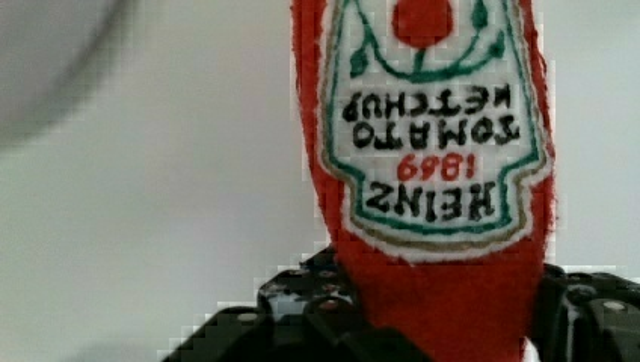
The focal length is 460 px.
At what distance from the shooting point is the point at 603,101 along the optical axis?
23.6 cm

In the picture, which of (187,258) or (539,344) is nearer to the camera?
(539,344)

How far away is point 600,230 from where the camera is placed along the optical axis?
229 millimetres

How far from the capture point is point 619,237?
22.9 cm

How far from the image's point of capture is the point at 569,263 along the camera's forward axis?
0.229 metres

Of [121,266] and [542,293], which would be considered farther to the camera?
[121,266]

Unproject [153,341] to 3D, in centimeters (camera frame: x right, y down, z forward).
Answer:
(-8.7, 8.1, 23.2)

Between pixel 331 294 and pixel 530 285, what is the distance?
6.7 cm

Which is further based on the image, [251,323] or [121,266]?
[121,266]

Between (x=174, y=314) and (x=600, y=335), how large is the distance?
19.1cm

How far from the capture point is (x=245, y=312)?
0.104 metres

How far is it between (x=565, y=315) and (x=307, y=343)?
0.067 m

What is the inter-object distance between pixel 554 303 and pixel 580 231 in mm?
122

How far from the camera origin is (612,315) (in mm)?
107

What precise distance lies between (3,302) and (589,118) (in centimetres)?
31.1

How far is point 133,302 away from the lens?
0.232m

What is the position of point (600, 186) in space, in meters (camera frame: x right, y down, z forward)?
(0.133, 0.004, 0.230)

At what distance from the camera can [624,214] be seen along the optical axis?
229 mm

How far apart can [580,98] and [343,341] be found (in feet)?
0.678

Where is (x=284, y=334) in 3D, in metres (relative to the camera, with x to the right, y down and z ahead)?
(-0.010, 0.036, 0.107)

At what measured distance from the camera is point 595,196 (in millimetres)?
230
